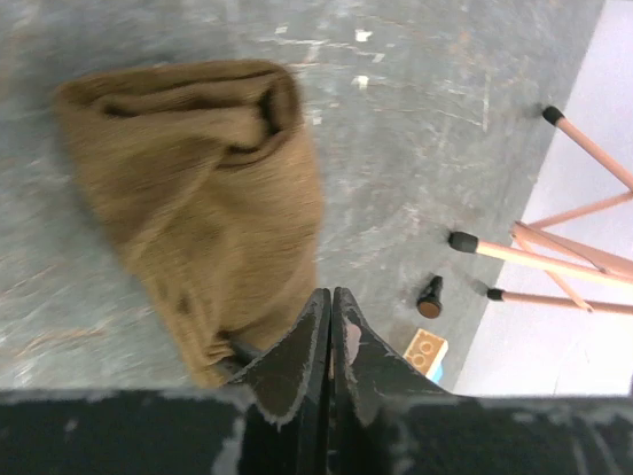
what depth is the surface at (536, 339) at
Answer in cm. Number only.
77.6
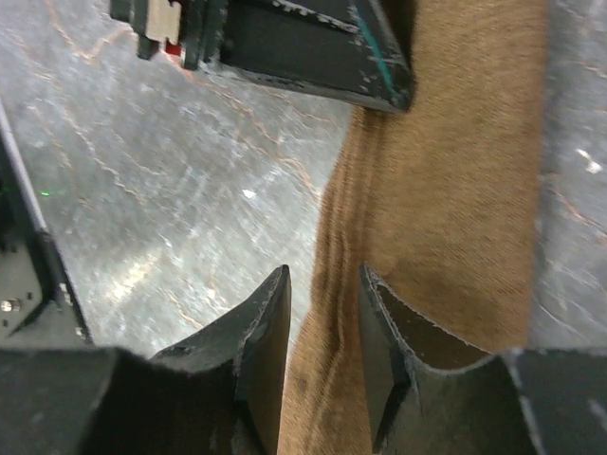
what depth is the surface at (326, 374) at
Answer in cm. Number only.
17.1
